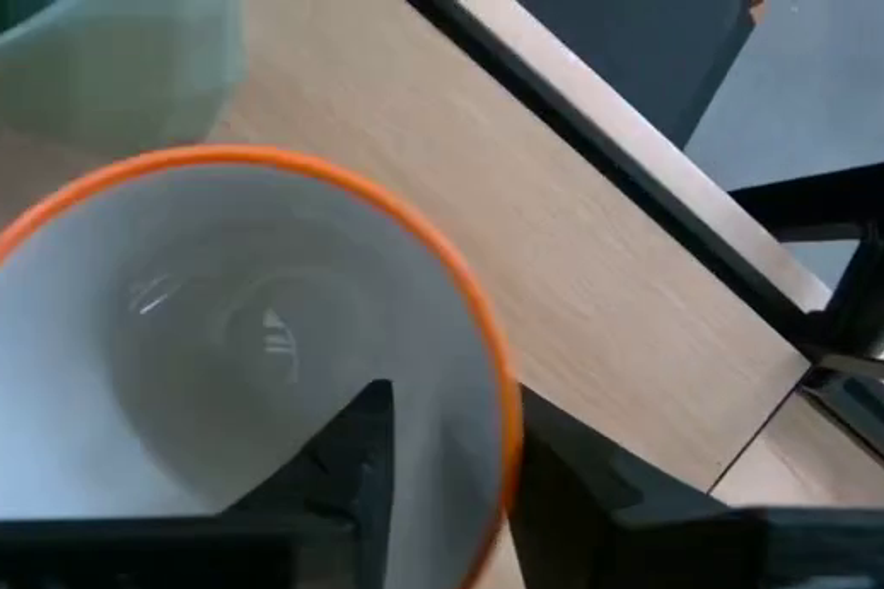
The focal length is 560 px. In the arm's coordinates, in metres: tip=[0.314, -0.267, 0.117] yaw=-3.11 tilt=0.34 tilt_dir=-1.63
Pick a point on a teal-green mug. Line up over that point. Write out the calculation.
Teal-green mug: at (103, 75)
Going straight down, the gripper lands at: (423, 361)
Gap right in the picture ≈ -0.066 m
Gap up in the picture ≈ 0.062 m
Picture right, in the arm's axes = (cos(yaw), sin(yaw)) = (cos(-3.11), sin(-3.11)) = (-1.000, -0.032)
Picture up, in the arm's axes = (-sin(yaw), cos(yaw)) = (0.032, -1.000)
Move = gap right × picture right + gap up × picture up = -0.066 × (-1.000, -0.032) + 0.062 × (0.032, -1.000) = (0.068, -0.060) m
Target = tip + move = (0.314, -0.267) + (0.068, -0.060) = (0.382, -0.327) m
Length of the move = √(0.068² + (-0.060)²) = 0.091 m
Lined up already (within 0.02 m)? 0.091 ≥ 0.02, so no
